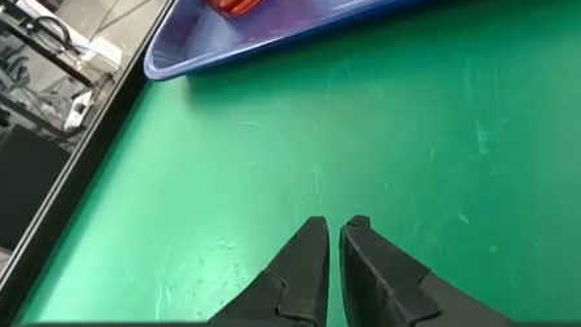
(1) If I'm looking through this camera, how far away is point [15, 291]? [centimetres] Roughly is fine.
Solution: 31
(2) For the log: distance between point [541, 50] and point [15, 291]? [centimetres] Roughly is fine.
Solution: 36
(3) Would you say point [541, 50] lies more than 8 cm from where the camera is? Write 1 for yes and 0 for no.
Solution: 1
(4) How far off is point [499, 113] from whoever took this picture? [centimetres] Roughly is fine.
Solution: 15
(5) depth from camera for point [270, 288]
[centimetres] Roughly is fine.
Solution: 7
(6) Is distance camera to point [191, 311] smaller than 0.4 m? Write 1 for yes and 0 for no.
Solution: 1
